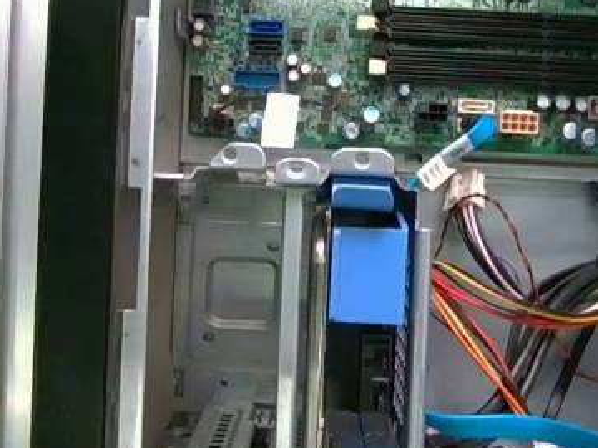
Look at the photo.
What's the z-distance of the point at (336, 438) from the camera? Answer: 0.144 meters
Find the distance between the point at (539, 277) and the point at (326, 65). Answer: 0.151 meters
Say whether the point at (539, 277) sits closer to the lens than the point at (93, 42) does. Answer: no
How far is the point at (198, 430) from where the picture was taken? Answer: 0.299 meters
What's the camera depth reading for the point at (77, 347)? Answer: 0.167 meters
